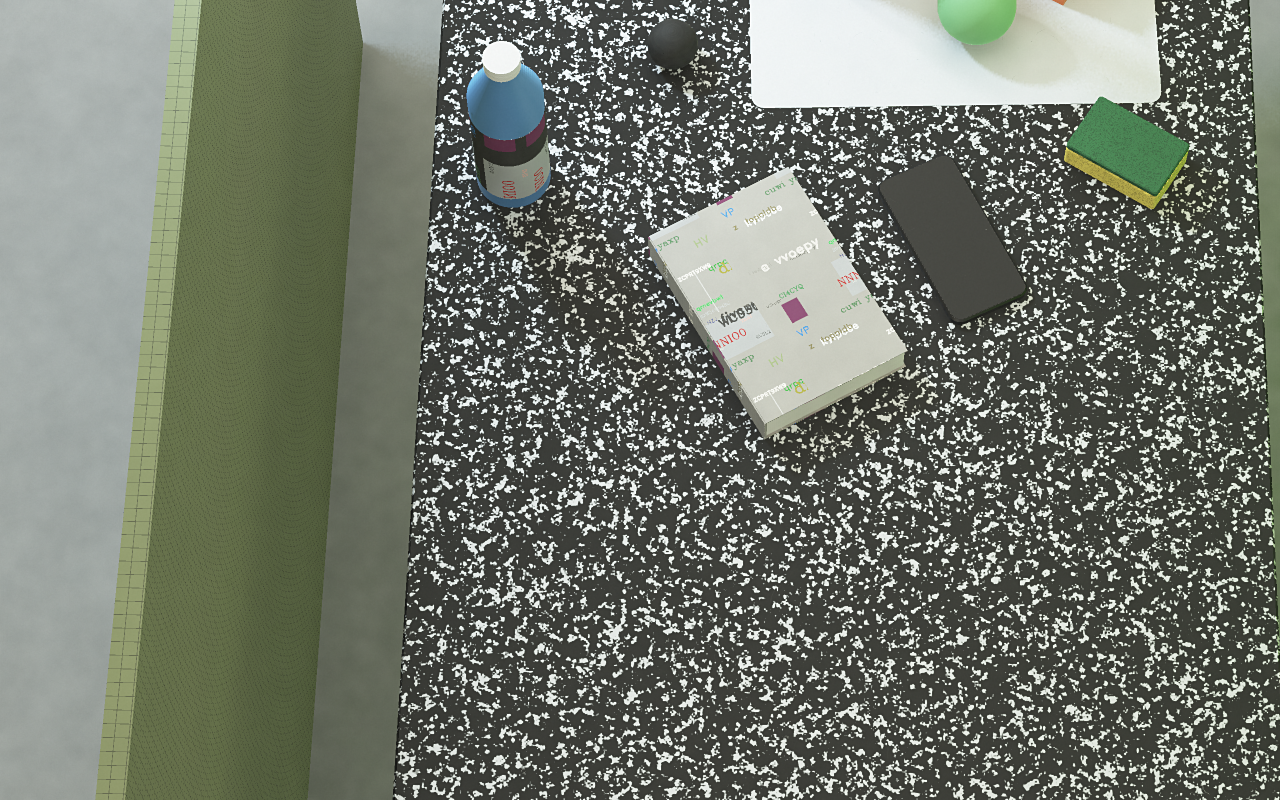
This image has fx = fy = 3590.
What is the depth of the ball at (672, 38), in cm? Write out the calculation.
Actual span ≈ 4.2 cm
Opposite edges: (672, 19), (672, 69)
Span in the image = 69 − 19 = 50 px
Distance = focal length × actual span / span in the image = 3590 × 4.2 / 50 = 301.6 cm
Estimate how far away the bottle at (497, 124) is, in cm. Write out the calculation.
Actual span ≈ 6.0 cm
Opposite edges: (470, 127), (545, 120)
Span in the image = √((545 − 470)² + (127 − 120)²) = 75 px
Distance = focal length × actual span / span in the image = 3590 × 6.0 / 75 = 287.2 cm
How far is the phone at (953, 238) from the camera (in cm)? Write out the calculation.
Actual span ≈ 7.0 cm
Opposite edges: (916, 259), (987, 219)
Span in the image = √((987 − 916)² + (259 − 219)²) = 81 px
Distance = focal length × actual span / span in the image = 3590 × 7.0 / 81 = 310.2 cm
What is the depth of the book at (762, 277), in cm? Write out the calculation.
Actual span ≈ 19.7 cm
Opposite edges: (716, 203), (839, 400)
Span in the image = √((839 − 716)² + (400 − 203)²) = 232 px
Distance = focal length × actual span / span in the image = 3590 × 19.7 / 232 = 304.8 cm
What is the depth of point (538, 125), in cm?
289.9
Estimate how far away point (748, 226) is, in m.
2.951
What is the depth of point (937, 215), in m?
2.977
